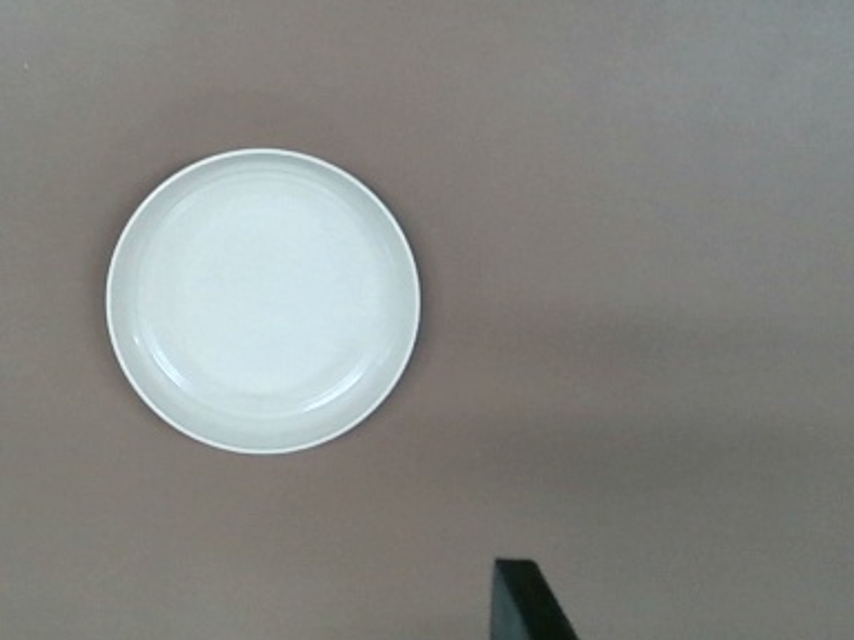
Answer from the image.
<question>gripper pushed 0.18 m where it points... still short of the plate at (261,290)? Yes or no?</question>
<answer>yes</answer>
